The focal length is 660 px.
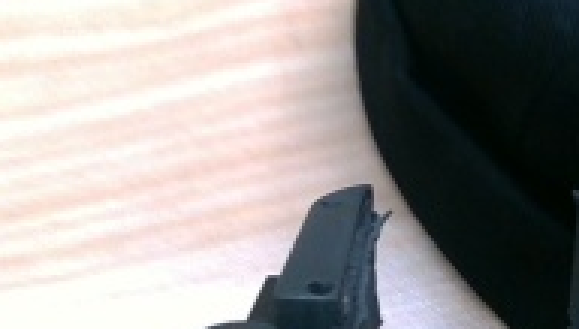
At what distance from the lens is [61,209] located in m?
0.16

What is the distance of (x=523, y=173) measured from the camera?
0.372 feet

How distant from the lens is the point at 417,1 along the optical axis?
13.9 centimetres

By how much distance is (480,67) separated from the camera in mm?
129

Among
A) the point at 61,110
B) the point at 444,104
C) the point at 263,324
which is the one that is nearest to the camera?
the point at 263,324

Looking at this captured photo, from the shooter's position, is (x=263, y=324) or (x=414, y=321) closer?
(x=263, y=324)

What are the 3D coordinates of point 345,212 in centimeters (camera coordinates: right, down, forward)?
(0.8, 0.7, 9.6)

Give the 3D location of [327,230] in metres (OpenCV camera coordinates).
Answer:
(0.005, 0.009, 0.091)

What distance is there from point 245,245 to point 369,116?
0.04 meters

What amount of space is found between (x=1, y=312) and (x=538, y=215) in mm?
110

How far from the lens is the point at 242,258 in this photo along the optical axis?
0.15 m

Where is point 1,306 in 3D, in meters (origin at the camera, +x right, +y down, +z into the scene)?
(-0.058, 0.030, 0.146)

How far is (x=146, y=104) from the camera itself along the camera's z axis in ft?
0.56

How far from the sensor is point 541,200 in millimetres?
112

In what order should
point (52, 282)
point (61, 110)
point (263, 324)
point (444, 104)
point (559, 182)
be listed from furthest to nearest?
point (61, 110), point (52, 282), point (444, 104), point (559, 182), point (263, 324)

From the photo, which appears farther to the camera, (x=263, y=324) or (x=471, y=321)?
(x=471, y=321)

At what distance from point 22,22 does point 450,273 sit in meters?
0.13

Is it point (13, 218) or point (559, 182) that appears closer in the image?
point (559, 182)

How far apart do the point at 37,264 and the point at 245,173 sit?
0.05 meters

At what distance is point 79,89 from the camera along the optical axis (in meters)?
0.17

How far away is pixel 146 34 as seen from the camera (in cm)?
18.2

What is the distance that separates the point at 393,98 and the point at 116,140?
6.7cm

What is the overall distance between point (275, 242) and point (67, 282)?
4.4cm
